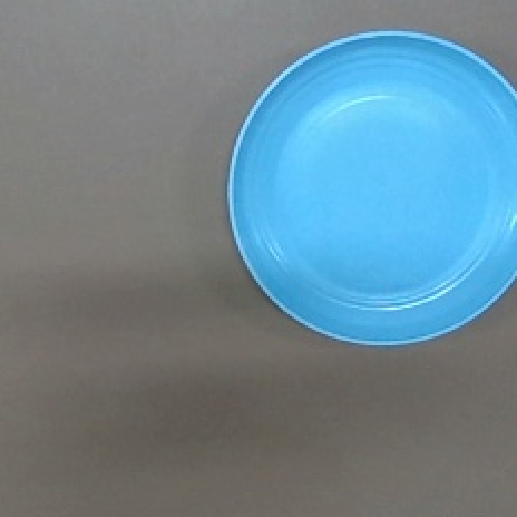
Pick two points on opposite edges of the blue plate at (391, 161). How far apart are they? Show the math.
Real size ≈ 19.6 cm
Opposite edges: (387, 32), (387, 344)
Apparent size = 344 − 32 = 312 px
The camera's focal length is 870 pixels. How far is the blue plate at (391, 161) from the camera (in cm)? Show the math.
Distance from the camera = focal length × real size / apparent size = 870 × 19.6 / 312 = 54.7 cm
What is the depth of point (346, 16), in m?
0.542
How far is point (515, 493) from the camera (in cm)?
59.2
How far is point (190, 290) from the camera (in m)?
0.571
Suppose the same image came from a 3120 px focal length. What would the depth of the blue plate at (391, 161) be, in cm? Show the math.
Distance from the camera = focal length × real size / apparent size = 3120 × 19.6 / 312 = 196.0 cm
